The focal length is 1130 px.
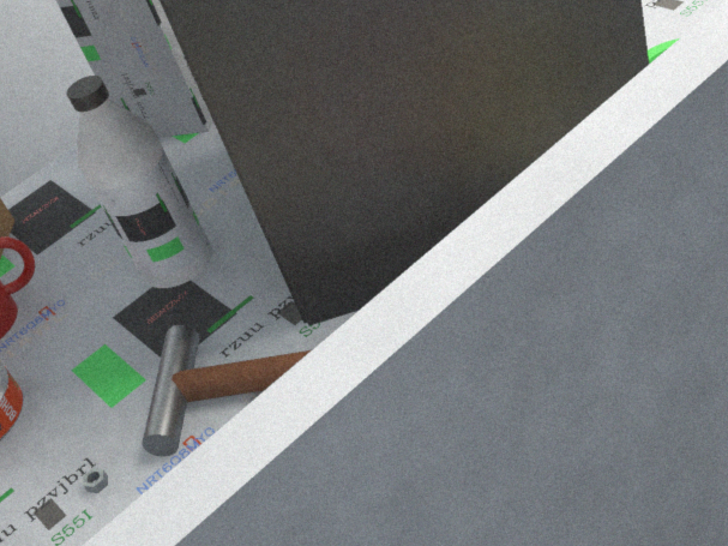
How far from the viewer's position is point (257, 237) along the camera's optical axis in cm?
100.2

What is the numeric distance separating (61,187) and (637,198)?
89.2 centimetres

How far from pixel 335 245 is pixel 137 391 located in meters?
0.203

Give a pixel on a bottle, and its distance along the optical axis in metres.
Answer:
(137, 187), 0.913 metres

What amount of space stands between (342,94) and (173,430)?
276 millimetres

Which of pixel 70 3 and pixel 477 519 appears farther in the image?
pixel 70 3

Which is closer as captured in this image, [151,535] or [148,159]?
[151,535]

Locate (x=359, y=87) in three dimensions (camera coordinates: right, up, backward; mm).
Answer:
(-3, 126, -767)

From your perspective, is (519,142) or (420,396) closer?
(420,396)

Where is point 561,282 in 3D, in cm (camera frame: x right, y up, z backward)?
(5.9, -0.3, -33.8)

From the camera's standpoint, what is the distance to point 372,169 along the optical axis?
813 millimetres

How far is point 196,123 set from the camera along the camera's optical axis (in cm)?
114.0

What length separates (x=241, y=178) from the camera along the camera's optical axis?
0.805m

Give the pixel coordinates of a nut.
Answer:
(92, 477)

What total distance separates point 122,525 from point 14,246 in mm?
751

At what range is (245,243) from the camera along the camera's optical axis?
1.001 metres

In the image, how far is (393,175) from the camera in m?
0.820

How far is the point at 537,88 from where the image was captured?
0.790 meters

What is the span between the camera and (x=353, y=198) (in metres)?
0.827
